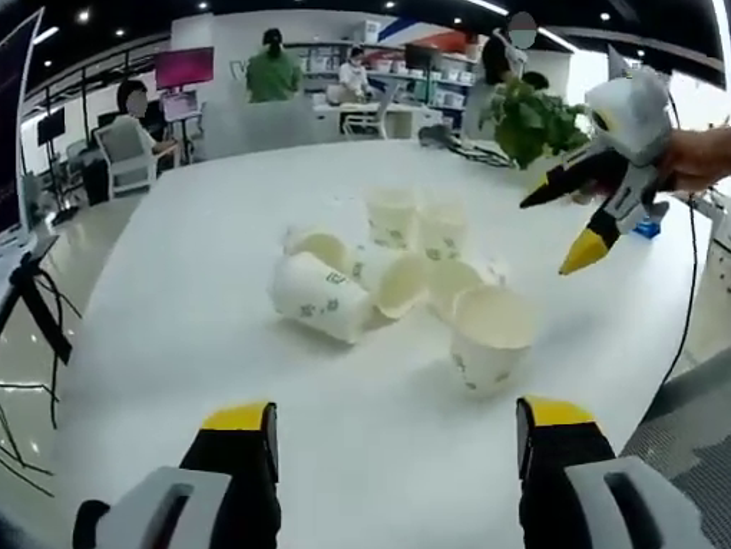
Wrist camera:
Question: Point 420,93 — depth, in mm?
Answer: 3672

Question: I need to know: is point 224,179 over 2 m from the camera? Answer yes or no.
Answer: No

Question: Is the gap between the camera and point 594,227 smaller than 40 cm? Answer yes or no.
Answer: Yes

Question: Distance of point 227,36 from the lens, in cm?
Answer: 313.4

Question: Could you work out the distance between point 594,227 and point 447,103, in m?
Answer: 5.122

